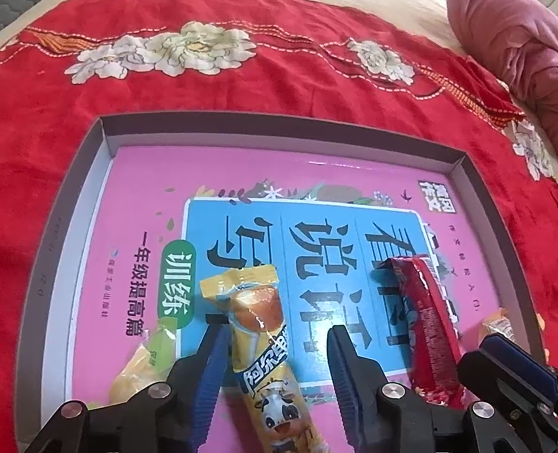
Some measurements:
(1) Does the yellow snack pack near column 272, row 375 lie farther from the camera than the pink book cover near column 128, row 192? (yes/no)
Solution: No.
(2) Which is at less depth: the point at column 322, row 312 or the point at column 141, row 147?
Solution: The point at column 322, row 312.
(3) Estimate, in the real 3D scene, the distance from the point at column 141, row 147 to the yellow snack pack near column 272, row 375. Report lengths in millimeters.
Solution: 177 millimetres.
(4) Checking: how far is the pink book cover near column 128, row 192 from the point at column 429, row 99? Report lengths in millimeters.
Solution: 346 millimetres.
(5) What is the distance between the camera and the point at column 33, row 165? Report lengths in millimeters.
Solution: 168 millimetres.
